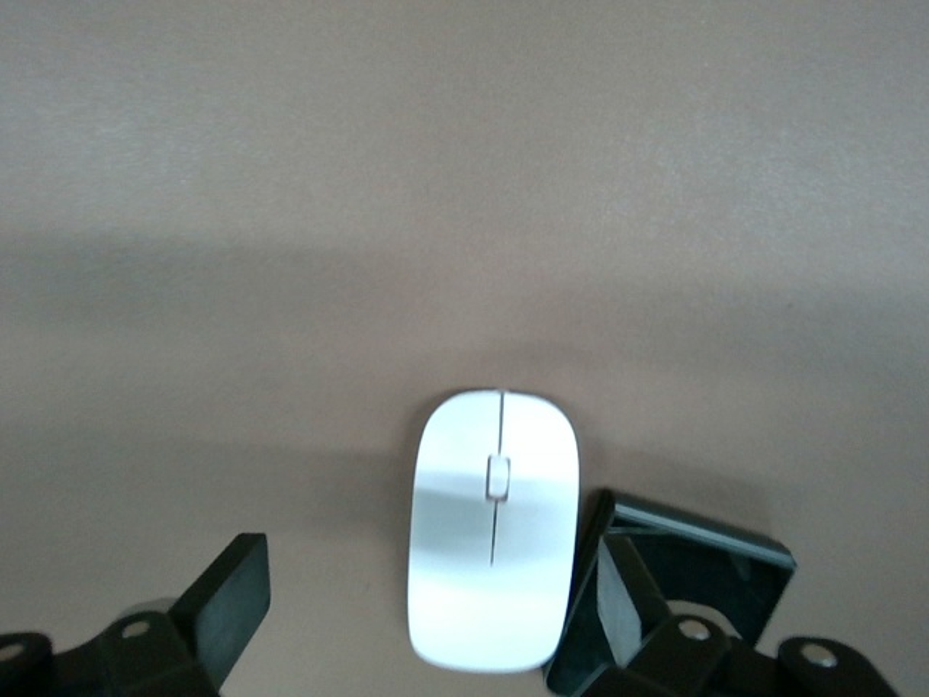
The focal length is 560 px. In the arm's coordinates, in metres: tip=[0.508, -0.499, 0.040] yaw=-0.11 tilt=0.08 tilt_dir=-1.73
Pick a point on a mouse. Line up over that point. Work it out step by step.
Mouse: at (492, 549)
Going straight down, the gripper lands at: (438, 525)
Error right in the image ≈ 0.018 m
Error up in the image ≈ -0.008 m
Image right, in the arm's axes = (cos(yaw), sin(yaw)) = (cos(-0.11), sin(-0.11)) = (0.994, -0.110)
Image up, in the arm's axes = (-sin(yaw), cos(yaw)) = (0.110, 0.994)
Move = error right · image right + error up · image up = 0.018 · (0.994, -0.110) + (-0.008) · (0.110, 0.994) = (0.017, -0.010) m
New position = tip + move = (0.508, -0.499) + (0.017, -0.010) = (0.525, -0.509) m
Length of the move = √(0.017² + (-0.010)²) = 0.01972 m
Lined up already (within 0.02 m)? 0.01972 < 0.02, so yes
